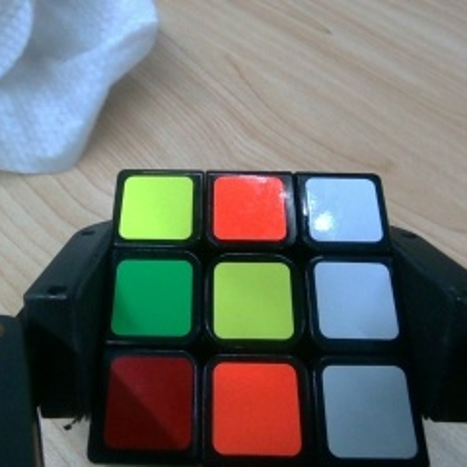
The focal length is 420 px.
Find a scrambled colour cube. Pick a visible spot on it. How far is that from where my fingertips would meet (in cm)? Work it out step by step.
Where the fingertips would meet: at (233, 257), depth ~ 11.2 cm
Scrambled colour cube: at (253, 312), depth ~ 7.0 cm
Ahead = object depth - fingertip depth = 7.0 - 11.2 = -4.2 cm
Right of the fingertips ~ 0.0 cm
Down from the fingertips ~ 0.7 cm
Total distance = sqrt(ahead**2 + right**2 + down**2) = sqrt((-4.2)**2 + 0.0**2 + 0.7**2) = 4.3 cm
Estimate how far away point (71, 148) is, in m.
0.171
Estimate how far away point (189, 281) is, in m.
0.073
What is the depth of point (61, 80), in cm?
17.6
